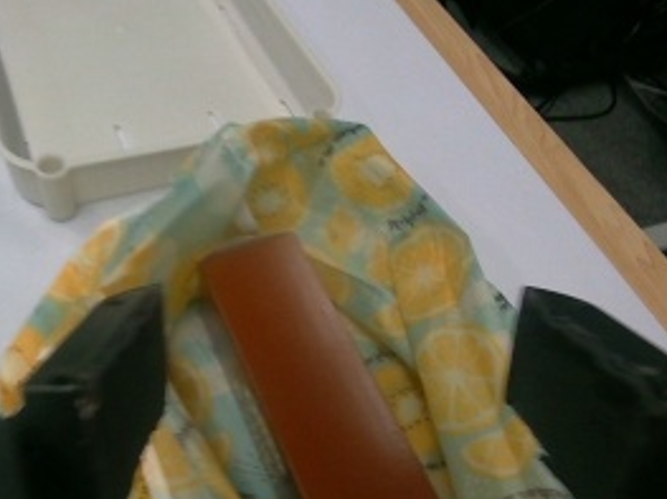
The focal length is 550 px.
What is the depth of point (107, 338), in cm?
8.0
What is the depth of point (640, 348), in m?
0.08
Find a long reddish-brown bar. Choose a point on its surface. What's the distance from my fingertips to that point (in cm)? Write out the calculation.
Where the fingertips would meet: at (326, 330), depth ≈ 11.2 cm
Long reddish-brown bar: at (336, 424), depth ≈ 21.8 cm
Forward = object depth - fingertip depth = 21.8 - 11.2 = 10.6 cm
Right of the fingertips ≈ 1.2 cm
Down from the fingertips ≈ 4.3 cm
Straight-line distance = sqrt(forward^2 + right^2 + down^2) = sqrt(10.6^2 + 1.2^2 + 4.3^2) = 11.5 cm
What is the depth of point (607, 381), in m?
0.07
